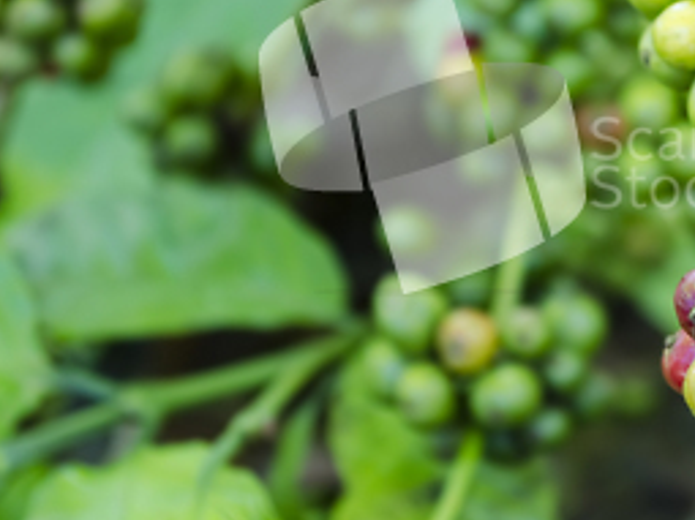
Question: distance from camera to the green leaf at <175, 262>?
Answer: 37.4 centimeters

